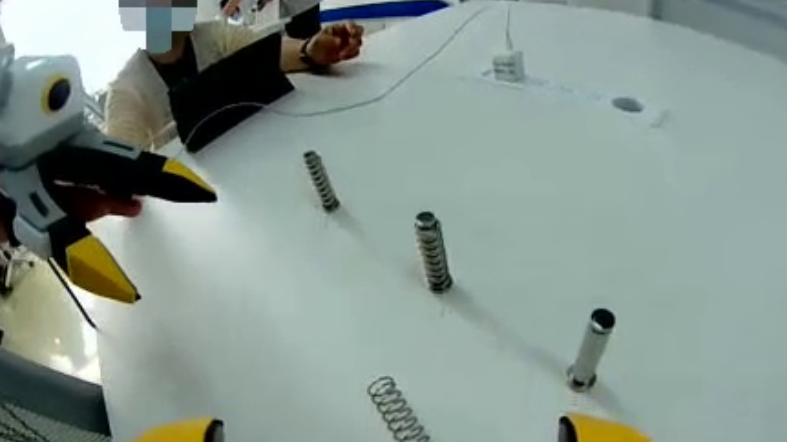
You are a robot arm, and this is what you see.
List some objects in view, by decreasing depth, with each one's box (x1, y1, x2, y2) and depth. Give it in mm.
black laptop: [168, 33, 294, 152]; 583 mm
white power adapter: [493, 51, 524, 82]; 444 mm
metal cylindrical pin: [303, 150, 340, 212]; 308 mm
metal cylindrical pin: [414, 212, 453, 294]; 215 mm
metal cylindrical pin: [566, 309, 615, 391]; 167 mm

